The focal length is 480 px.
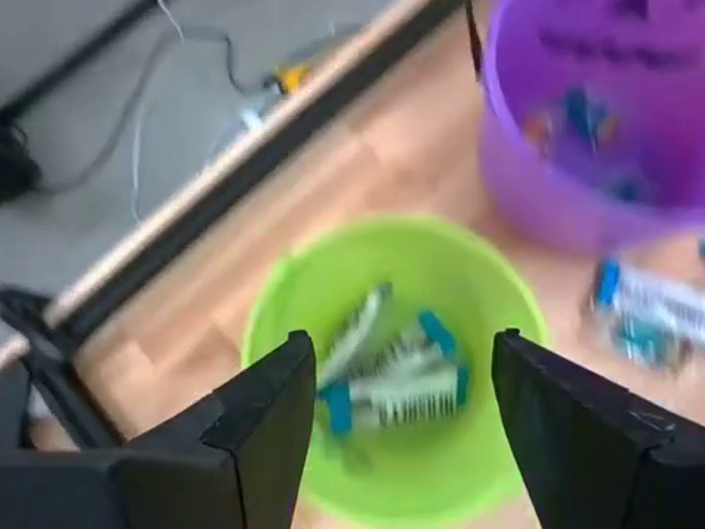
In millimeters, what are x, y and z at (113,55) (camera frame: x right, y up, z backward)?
(-715, 628, -1436)

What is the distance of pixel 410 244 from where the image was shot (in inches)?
10.07

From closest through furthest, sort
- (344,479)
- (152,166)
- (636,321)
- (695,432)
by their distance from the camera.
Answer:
(695,432) → (344,479) → (636,321) → (152,166)

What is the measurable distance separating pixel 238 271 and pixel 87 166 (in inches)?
48.71

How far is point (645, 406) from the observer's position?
0.069 meters

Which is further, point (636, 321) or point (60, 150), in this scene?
point (60, 150)

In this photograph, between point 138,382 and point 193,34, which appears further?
point 193,34

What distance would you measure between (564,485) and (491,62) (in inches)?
8.25

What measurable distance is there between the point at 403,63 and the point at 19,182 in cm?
133.5

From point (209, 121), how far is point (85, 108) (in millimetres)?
387

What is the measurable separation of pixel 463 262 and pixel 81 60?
5.257 feet

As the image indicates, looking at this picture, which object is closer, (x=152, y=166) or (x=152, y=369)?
(x=152, y=369)

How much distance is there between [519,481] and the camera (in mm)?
209

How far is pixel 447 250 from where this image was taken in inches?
9.80

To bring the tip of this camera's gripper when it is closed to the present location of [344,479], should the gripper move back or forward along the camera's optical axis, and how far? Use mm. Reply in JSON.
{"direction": "forward", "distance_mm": 142}

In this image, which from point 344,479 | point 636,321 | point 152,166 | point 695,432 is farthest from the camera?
point 152,166

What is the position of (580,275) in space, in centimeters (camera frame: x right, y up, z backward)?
(16.3, -0.8, -33.5)

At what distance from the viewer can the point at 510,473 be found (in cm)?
21.0

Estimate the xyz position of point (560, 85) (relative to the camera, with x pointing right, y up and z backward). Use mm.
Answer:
(155, 133, -350)

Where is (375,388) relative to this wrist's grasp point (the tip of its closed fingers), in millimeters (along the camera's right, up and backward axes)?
(2, -58, -190)

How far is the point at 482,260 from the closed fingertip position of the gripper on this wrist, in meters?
0.139

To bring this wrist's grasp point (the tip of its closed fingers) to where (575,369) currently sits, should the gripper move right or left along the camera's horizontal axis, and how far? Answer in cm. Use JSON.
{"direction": "right", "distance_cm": 2.7}

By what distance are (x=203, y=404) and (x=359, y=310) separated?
0.797 feet

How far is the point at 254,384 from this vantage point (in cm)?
7.8

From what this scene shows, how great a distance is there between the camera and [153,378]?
0.352 meters

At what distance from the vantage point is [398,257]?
27.4 cm

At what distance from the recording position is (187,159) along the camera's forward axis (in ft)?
4.377
